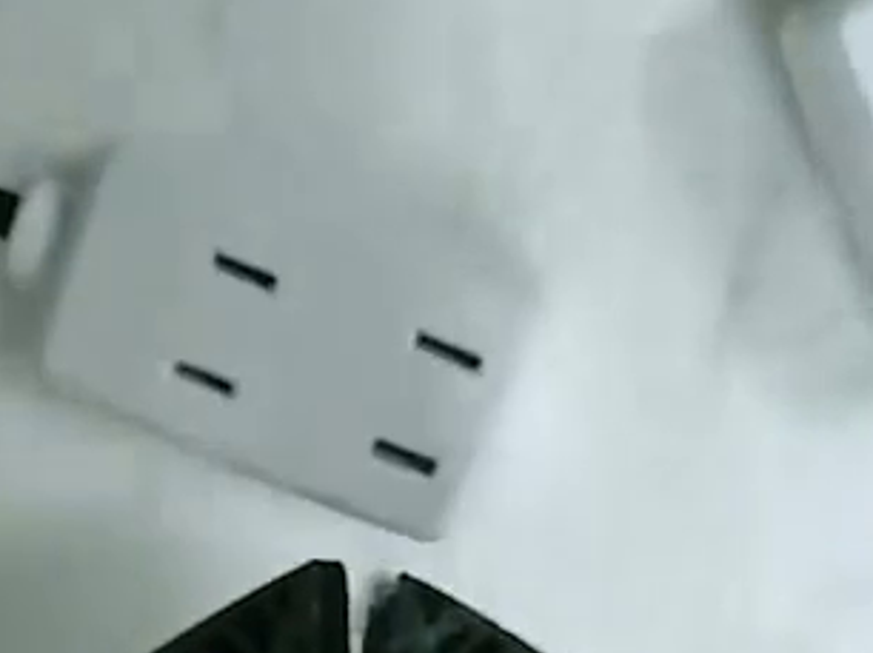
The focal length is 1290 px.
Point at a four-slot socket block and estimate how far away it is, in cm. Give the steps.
Position in the image: (283, 346)
Edge pixels: (69, 222), (499, 391)
Size in pixels = √((499 − 69)² + (391 − 222)²) = 462 px
Physical size ≈ 5.6 cm
Distance = focal length × physical size / size in pixels = 1290 × 5.6 / 462 = 15.6 cm
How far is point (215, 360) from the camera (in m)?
0.160
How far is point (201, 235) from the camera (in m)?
0.157
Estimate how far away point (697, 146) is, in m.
0.150
